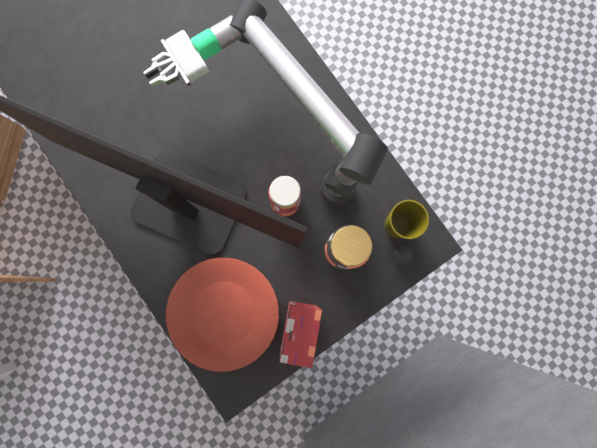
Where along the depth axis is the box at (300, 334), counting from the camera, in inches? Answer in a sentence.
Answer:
The photo places the box at (300, 334) at a depth of 36.4 inches.
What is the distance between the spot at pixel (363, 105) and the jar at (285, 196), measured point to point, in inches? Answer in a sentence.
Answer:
The vector from the spot at pixel (363, 105) to the jar at (285, 196) has a length of 48.2 inches.
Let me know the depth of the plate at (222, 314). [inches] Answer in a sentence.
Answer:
Judging by eye, the plate at (222, 314) is 42.8 inches from the camera.
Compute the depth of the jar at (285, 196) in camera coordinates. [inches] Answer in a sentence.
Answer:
Measured from the camera, the jar at (285, 196) is 38.6 inches away.
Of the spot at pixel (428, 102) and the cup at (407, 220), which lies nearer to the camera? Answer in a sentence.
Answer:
Depth-wise, of the spot at pixel (428, 102) and the cup at (407, 220), the nearer is the cup at (407, 220).
